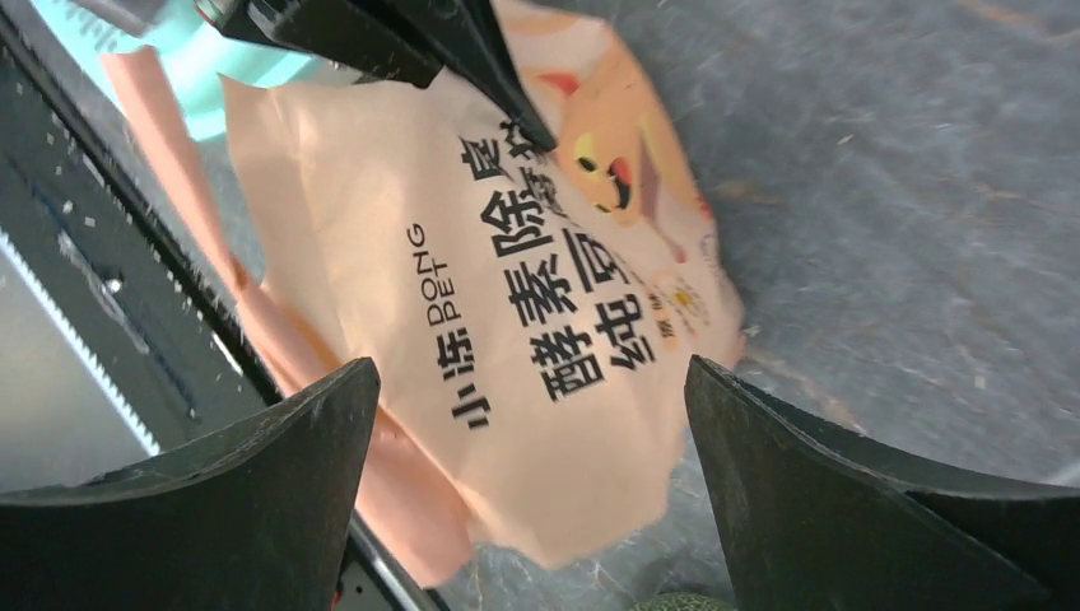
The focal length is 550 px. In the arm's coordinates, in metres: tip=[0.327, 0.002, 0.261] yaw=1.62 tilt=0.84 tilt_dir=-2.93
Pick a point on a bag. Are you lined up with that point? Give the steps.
Bag: pixel (482, 261)
Going straight down, the gripper lands at: (552, 350)
Offset right in the picture ≈ -0.023 m
Offset up in the picture ≈ 0.031 m
Picture right, in the arm's axes = (cos(yaw), sin(yaw)) = (cos(1.62), sin(1.62)) = (-0.049, 0.999)
Picture up, in the arm's axes = (-sin(yaw), cos(yaw)) = (-0.999, -0.049)
Move = offset right × picture right + offset up × picture up = -0.023 × (-0.049, 0.999) + 0.031 × (-0.999, -0.049) = (-0.030, -0.024) m
Target = tip + move = (0.327, 0.002) + (-0.030, -0.024) = (0.297, -0.022) m
Length of the move = √((-0.030)² + (-0.024)²) = 0.038 m
Lined up (within 0.02 m)? 0.038 ≥ 0.02, so no
